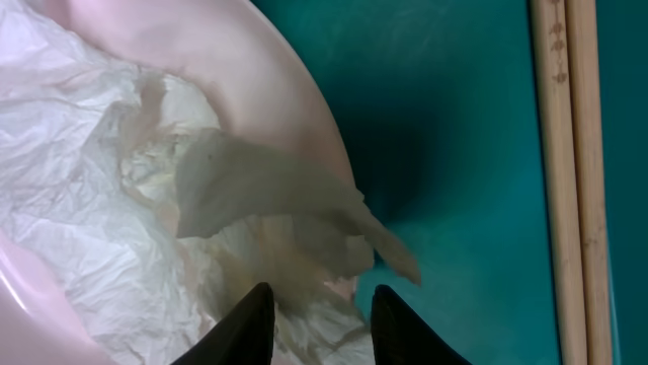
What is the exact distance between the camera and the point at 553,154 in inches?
4.19

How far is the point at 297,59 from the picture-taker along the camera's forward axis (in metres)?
0.109

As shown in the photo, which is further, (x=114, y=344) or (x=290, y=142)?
(x=114, y=344)

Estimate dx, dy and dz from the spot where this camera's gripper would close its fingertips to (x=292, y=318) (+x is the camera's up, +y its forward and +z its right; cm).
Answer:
(-0.7, 0.6, -0.9)

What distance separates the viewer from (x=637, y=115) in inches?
3.78

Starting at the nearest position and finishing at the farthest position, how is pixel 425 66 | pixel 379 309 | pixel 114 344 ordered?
pixel 379 309 < pixel 425 66 < pixel 114 344

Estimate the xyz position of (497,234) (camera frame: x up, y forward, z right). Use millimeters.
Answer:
(-19, 118, 64)

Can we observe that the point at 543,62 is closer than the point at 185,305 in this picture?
Yes

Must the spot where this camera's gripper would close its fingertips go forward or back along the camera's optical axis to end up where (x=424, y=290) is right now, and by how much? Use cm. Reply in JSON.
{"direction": "forward", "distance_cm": 3.4}

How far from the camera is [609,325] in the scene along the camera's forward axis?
0.385 ft

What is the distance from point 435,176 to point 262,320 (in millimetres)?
75

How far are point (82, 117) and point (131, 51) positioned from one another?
0.028 m

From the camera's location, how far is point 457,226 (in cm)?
12.0

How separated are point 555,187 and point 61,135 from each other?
0.172 meters

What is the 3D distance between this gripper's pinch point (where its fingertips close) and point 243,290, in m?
0.026

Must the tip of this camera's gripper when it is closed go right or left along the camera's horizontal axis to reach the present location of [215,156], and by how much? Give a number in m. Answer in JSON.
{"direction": "left", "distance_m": 0.036}

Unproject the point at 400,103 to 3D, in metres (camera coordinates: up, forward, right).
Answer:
(0.026, 0.113, 0.027)

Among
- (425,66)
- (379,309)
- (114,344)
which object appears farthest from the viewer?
(114,344)

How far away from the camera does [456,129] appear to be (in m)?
0.112

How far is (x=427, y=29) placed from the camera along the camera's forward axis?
0.346ft

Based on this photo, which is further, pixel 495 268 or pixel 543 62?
pixel 495 268

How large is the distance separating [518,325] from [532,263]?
27mm

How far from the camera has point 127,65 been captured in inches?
4.42

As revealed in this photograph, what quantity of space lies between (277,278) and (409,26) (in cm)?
9.1

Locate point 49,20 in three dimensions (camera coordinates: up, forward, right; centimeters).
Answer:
(5.4, 11.0, -9.2)

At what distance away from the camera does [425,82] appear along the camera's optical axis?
0.360 ft

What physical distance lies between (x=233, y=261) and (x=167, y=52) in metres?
0.075
